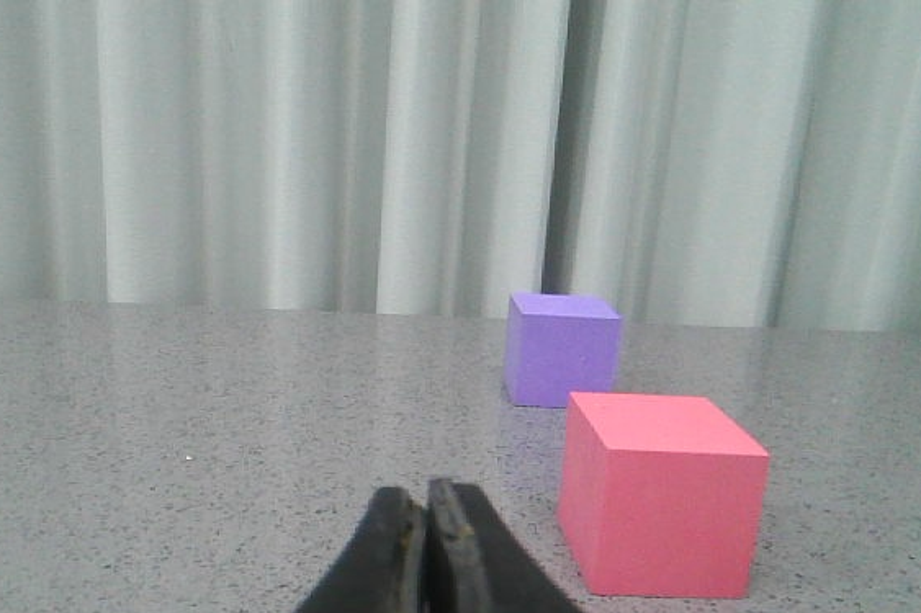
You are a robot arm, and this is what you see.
Considering only the image's vertical axis, the way the purple cube located at (561, 335) lies from the red-pink block located at (663, 481) is up.
toward the red-pink block located at (663, 481), the camera-relative depth direction for the purple cube located at (561, 335): closer
